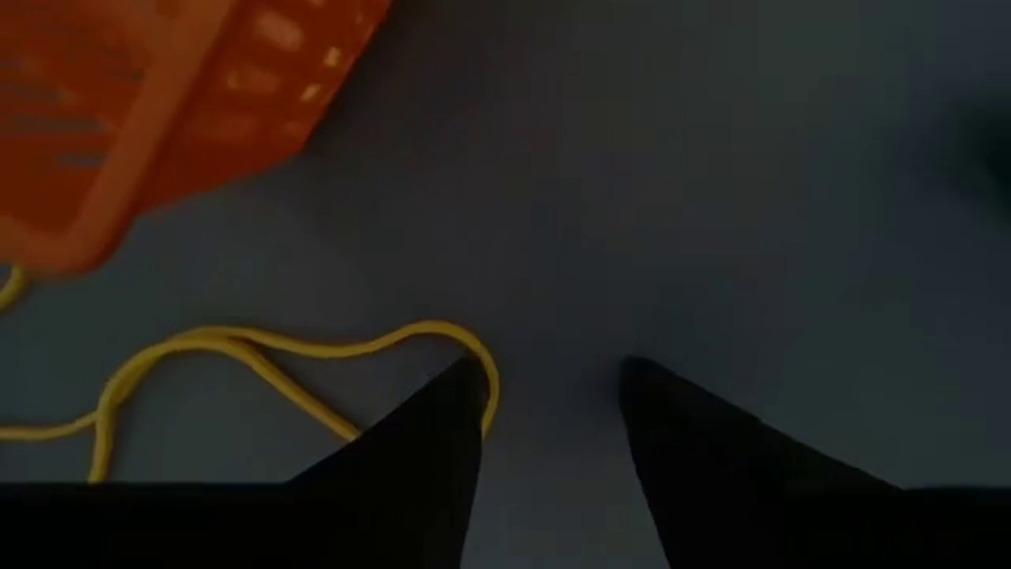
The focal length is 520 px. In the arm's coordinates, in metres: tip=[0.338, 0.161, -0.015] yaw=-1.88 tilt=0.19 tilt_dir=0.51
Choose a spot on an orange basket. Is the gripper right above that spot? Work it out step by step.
Orange basket: pixel (166, 94)
Spot straight below the gripper: (559, 376)
Offset right in the image ≈ -0.037 m
Offset up in the image ≈ 0.050 m
Image right, in the arm's axes = (cos(yaw), sin(yaw)) = (cos(-1.88), sin(-1.88)) = (-0.304, -0.953)
Image up, in the arm's axes = (-sin(yaw), cos(yaw)) = (0.953, -0.304)
Move = offset right * image right + offset up * image up = -0.037 * (-0.304, -0.953) + 0.050 * (0.953, -0.304) = (0.059, 0.020) m
Target = tip + move = (0.338, 0.161) + (0.059, 0.020) = (0.397, 0.181) m
Length of the move = sqrt(0.059^2 + 0.020^2) = 0.062 m
Lined up (within 0.02 m)? 0.062 >= 0.02, so no
